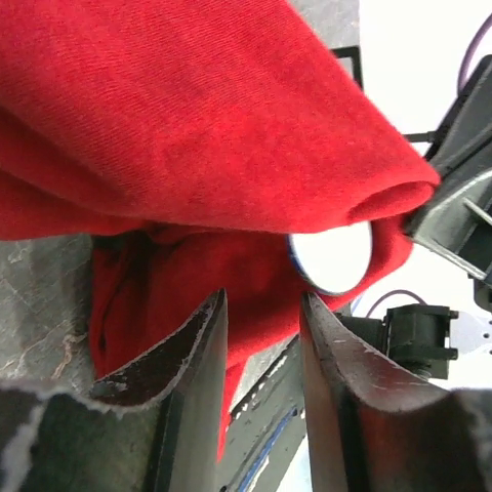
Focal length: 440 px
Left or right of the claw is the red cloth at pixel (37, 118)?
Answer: Left.
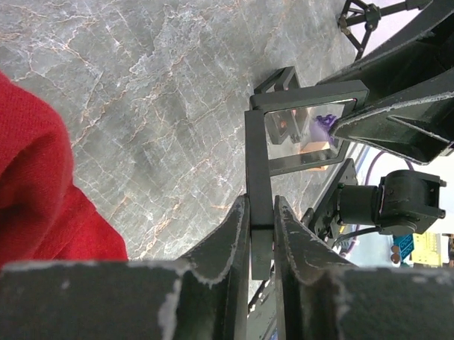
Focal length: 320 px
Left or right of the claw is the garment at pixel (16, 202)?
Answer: Left.
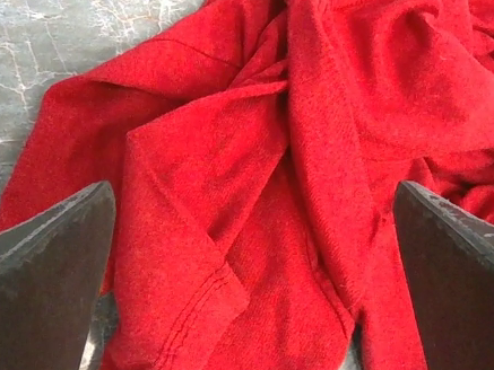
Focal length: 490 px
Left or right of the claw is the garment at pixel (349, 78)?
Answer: Right.
